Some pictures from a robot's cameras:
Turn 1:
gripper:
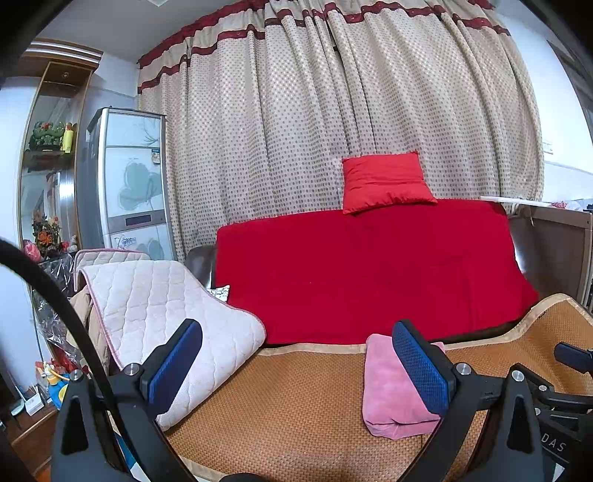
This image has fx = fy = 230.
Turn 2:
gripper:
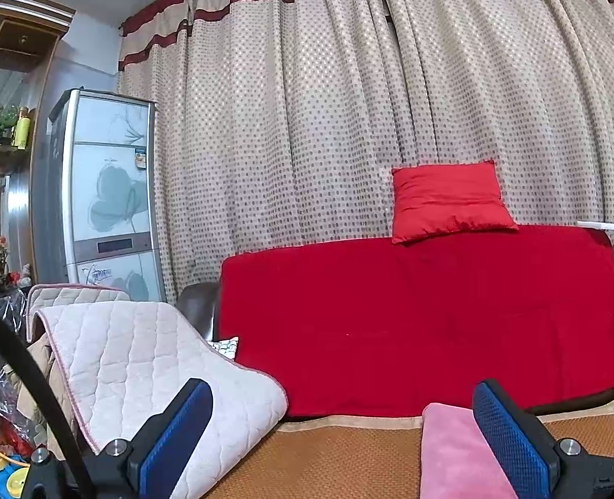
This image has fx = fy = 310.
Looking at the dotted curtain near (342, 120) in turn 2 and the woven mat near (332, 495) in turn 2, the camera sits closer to the woven mat.
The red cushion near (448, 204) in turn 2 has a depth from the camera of 0.946 meters.
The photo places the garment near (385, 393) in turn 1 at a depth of 0.381 meters.
